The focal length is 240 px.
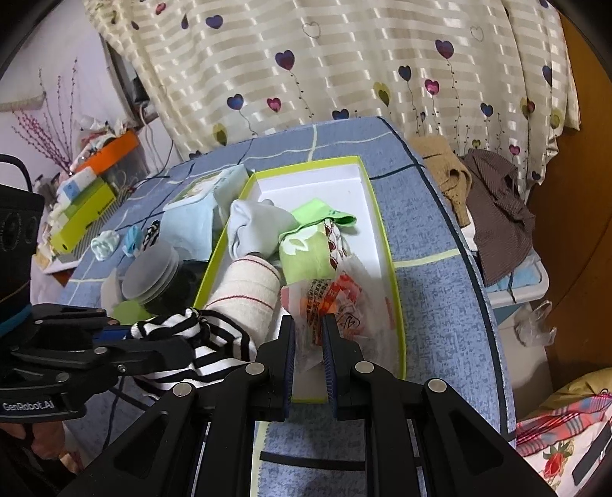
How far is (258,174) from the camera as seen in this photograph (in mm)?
325

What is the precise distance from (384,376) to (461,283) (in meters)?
0.14

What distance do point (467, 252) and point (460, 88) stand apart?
0.67 meters

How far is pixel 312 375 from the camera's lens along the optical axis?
0.14m

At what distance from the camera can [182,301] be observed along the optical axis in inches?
7.96

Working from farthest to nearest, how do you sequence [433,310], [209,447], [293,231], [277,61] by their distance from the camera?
1. [277,61]
2. [293,231]
3. [433,310]
4. [209,447]

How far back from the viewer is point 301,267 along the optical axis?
6.92 inches

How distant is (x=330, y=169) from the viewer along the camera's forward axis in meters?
0.31

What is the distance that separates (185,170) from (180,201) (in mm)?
418

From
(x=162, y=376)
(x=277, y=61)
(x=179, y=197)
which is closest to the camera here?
(x=162, y=376)

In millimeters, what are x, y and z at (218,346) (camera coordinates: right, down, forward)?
(-50, 55, 120)

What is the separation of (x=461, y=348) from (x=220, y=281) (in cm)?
21.1

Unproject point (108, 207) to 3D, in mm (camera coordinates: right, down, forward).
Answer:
(-643, -144, 568)

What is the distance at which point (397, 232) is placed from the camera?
22.6 centimetres

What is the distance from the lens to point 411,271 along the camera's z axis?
0.19 metres

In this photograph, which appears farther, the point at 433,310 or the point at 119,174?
the point at 119,174

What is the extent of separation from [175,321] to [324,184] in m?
0.27

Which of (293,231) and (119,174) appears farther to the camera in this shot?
(119,174)

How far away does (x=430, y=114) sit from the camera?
55.4 cm

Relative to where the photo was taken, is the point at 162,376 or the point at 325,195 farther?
the point at 325,195

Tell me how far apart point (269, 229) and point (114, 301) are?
0.756ft

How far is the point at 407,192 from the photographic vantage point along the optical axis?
26.0cm

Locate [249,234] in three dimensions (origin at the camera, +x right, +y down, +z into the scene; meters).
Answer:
(-0.046, -0.012, 0.188)
